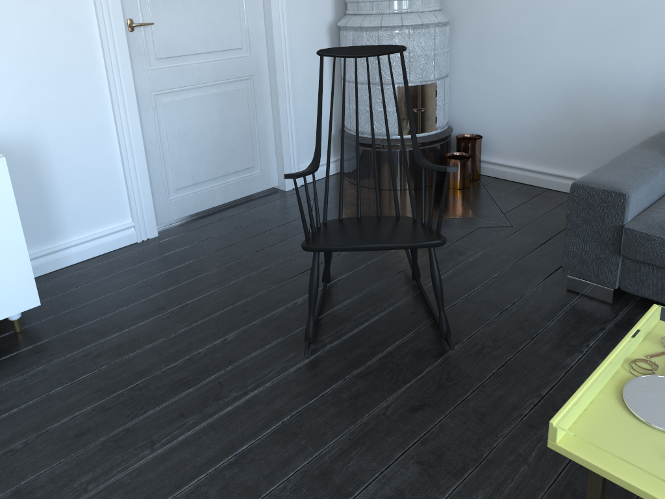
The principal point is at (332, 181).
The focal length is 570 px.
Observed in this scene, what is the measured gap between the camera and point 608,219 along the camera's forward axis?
2.18m

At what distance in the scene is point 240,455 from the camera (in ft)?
5.36

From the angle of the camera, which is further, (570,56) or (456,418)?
(570,56)

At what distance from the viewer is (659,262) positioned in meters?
2.06

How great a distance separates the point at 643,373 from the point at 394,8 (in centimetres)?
948

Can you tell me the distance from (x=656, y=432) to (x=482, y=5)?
29.5 ft

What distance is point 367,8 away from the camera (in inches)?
136

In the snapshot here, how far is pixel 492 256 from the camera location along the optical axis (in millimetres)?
2731

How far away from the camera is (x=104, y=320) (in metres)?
2.36

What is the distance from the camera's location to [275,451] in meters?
1.64

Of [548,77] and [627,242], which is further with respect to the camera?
[548,77]

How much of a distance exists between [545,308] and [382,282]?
678mm

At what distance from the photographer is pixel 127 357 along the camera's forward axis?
2107mm

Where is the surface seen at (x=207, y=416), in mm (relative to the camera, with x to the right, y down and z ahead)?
(-392, 735, 1792)

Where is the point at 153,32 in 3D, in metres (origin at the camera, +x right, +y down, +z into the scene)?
(-0.94, -0.78, 3.01)

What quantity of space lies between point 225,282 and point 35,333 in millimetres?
785

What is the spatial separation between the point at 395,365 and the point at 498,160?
216 centimetres

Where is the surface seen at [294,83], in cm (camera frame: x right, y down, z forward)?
(-24, -63, 368)

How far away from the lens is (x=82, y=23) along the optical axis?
8.87ft

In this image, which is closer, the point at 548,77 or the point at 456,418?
the point at 456,418

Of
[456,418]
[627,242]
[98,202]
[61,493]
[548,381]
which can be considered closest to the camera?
[61,493]

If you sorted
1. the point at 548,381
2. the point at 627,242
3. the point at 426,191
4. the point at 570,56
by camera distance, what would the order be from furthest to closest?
the point at 426,191 > the point at 570,56 > the point at 627,242 > the point at 548,381

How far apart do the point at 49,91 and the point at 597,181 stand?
2420mm
